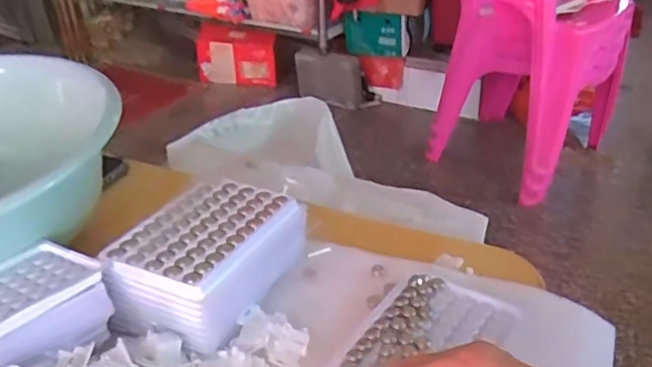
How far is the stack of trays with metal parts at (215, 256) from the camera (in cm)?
44.5
